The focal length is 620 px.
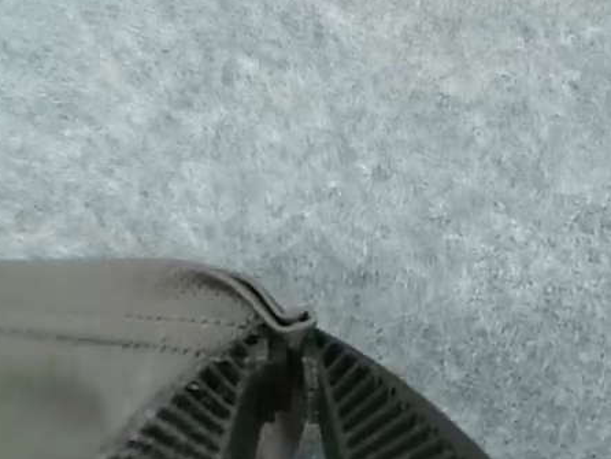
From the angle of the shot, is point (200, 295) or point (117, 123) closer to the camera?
point (200, 295)

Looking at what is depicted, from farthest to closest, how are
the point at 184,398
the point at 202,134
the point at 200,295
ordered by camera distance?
the point at 202,134
the point at 200,295
the point at 184,398

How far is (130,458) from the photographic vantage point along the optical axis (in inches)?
3.68

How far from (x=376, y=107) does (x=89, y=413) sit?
12.2 centimetres

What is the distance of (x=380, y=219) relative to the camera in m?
0.19

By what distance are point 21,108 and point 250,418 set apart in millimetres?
142

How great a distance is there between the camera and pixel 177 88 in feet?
0.68

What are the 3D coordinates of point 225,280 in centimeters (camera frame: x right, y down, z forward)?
(-2.0, 1.3, 15.9)

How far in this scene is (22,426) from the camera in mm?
149

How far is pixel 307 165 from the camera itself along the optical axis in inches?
7.73

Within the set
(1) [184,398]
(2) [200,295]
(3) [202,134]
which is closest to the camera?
(1) [184,398]

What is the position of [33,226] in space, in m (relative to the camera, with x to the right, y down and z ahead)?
(-0.084, -0.001, 0.197)

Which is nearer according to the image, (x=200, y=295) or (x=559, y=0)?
(x=200, y=295)

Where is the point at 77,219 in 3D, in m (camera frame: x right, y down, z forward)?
(-0.070, -0.003, 0.196)

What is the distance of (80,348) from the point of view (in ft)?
0.51

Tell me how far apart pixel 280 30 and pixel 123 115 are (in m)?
0.06

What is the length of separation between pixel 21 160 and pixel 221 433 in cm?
13.7

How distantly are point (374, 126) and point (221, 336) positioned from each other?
0.09 meters

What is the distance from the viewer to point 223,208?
0.636 ft

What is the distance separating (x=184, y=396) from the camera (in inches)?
4.28

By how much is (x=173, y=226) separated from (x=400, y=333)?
0.250ft

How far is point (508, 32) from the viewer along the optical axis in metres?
0.20

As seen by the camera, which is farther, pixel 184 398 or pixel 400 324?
pixel 400 324
